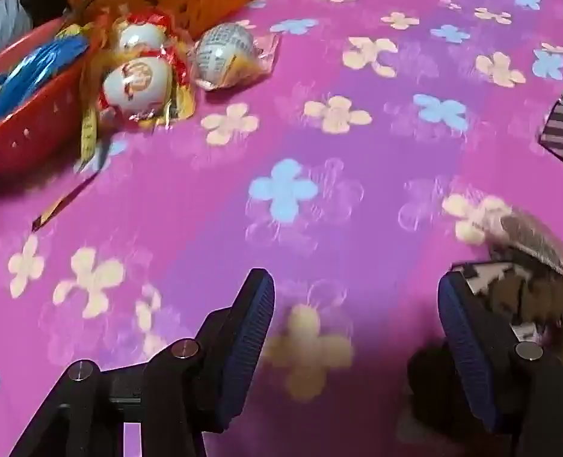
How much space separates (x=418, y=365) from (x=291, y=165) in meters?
0.130

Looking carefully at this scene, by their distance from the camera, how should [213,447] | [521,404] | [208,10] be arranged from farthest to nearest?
[208,10], [213,447], [521,404]

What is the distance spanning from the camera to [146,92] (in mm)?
230

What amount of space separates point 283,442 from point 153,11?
0.312 metres

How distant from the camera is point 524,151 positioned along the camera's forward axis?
197 millimetres

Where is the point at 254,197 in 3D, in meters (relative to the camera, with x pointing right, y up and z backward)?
(-0.015, 0.017, -0.204)

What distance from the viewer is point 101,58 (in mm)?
225

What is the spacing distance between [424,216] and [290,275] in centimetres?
7.5

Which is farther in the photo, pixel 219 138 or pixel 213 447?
pixel 219 138

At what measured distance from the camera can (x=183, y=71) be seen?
9.88 inches

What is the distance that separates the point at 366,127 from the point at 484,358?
18.0 cm

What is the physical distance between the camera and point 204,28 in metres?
0.326

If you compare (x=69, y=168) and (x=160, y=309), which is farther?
(x=69, y=168)

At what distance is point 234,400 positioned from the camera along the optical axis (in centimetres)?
8.1

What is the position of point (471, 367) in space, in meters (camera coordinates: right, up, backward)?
(0.045, -0.036, -0.078)

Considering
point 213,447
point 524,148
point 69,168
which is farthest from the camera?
point 69,168

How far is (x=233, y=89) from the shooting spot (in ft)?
0.866

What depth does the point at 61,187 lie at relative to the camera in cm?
23.0

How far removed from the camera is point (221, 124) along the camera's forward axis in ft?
0.791

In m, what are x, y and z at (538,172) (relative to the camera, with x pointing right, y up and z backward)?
(0.157, 0.032, -0.187)

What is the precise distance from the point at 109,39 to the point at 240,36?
4.11 inches

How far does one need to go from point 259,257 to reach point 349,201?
5.6cm

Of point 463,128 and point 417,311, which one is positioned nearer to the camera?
point 417,311
